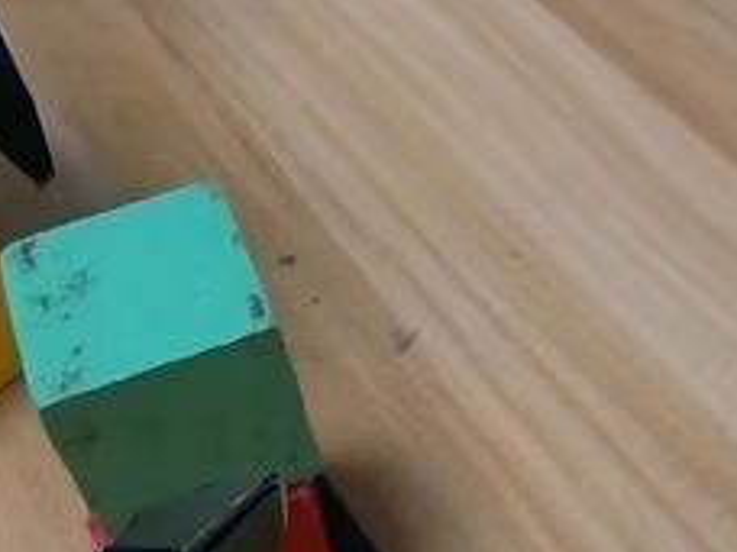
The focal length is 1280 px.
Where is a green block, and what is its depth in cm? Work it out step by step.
Position in the image: (150, 340)
Edges: (33, 403), (272, 323)
Size in pixels = sqrt((272 - 33)^2 + (403 - 323)^2) = 252 px
Actual size ≈ 3.9 cm
Depth = focal length * actual size / size in pixels = 1280 * 3.9 / 252 = 19.8 cm
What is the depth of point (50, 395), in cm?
20.0
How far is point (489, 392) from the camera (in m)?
0.295
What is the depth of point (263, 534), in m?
0.121
